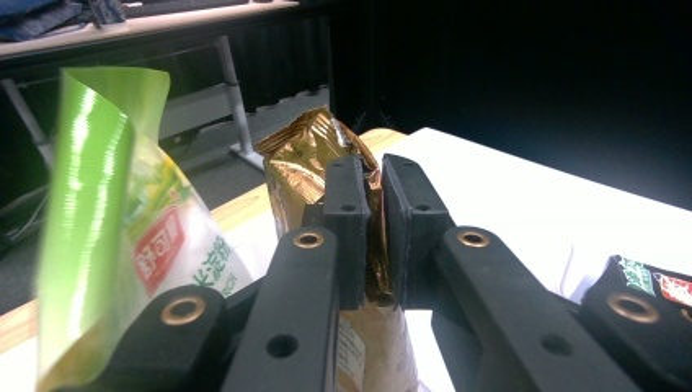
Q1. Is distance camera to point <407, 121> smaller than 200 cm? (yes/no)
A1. yes

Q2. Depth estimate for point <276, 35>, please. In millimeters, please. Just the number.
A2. 2166

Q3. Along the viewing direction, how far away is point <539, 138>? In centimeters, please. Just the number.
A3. 94.7

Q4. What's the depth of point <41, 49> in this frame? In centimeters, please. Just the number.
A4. 75.0

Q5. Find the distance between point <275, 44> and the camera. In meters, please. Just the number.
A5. 2.187

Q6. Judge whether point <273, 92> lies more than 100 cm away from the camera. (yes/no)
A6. yes

